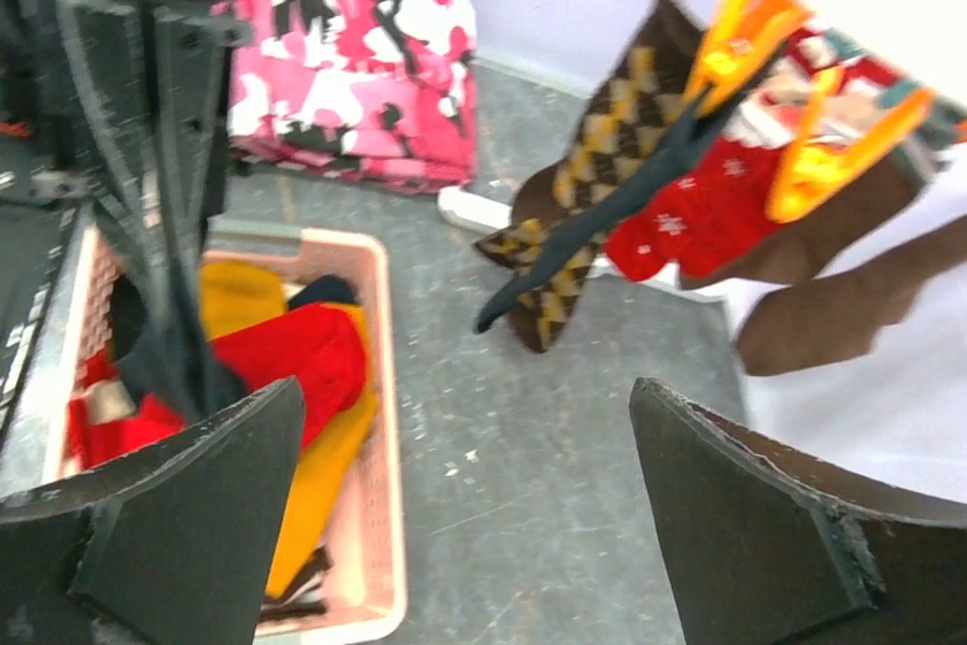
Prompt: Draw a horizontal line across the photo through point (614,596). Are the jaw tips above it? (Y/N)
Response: Y.

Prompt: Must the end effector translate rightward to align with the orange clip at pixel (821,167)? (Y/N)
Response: Y

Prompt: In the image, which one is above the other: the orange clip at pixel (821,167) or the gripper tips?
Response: In the image, the orange clip at pixel (821,167) is above the gripper tips.

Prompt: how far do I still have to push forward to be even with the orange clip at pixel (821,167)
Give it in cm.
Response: 9.2cm along the approach axis.

